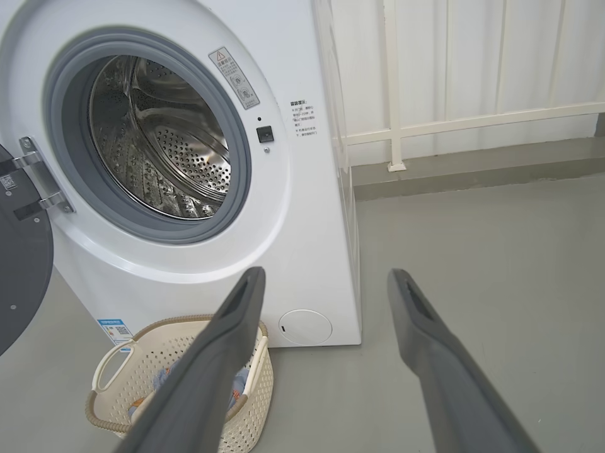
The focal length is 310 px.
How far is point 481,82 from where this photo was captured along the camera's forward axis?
42.11 inches

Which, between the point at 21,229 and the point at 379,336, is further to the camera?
the point at 379,336

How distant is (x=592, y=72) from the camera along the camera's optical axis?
3.224 ft

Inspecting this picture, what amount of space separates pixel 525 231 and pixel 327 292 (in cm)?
65.9

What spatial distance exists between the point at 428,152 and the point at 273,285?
1019 millimetres

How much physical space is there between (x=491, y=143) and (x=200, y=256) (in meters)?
1.213

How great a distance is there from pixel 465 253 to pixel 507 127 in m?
0.698

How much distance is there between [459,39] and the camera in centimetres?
101.9

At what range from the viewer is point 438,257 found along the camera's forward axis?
2.678ft

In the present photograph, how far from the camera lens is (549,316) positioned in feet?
1.917

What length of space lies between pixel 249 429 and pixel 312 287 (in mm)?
234

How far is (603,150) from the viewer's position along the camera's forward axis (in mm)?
1013

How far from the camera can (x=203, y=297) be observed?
59.2 cm

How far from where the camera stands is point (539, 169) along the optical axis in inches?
40.66

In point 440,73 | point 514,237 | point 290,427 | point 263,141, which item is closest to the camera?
point 263,141

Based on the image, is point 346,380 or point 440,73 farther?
point 440,73

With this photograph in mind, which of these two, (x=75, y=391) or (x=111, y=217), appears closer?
(x=111, y=217)

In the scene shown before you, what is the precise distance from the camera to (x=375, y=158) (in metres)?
1.269

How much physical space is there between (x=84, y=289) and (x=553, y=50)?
59.69 inches

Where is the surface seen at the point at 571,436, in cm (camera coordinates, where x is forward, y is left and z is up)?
(40.8, -38.4, -30.2)

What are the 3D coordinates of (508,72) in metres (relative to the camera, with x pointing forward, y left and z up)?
(1.035, -0.720, 0.543)

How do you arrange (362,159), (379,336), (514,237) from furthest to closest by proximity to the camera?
1. (362,159)
2. (514,237)
3. (379,336)

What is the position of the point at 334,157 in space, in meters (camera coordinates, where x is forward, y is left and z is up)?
(0.425, -0.044, 0.095)
